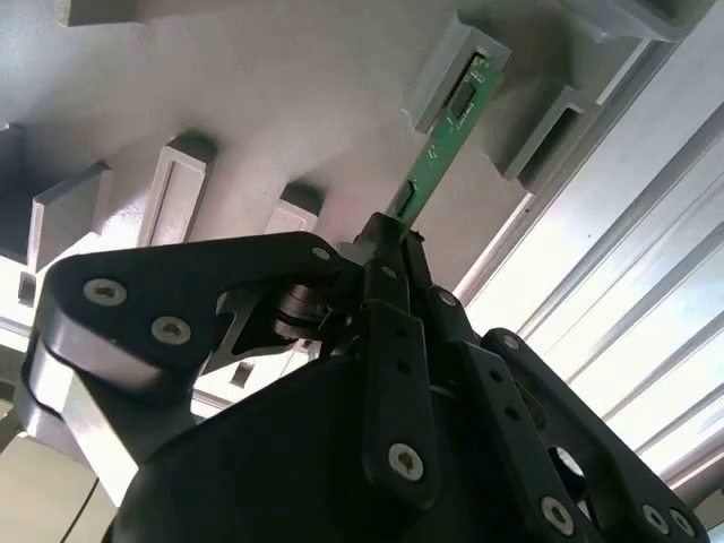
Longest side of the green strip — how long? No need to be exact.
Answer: 6 cm.
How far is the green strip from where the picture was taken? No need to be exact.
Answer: 15 cm.
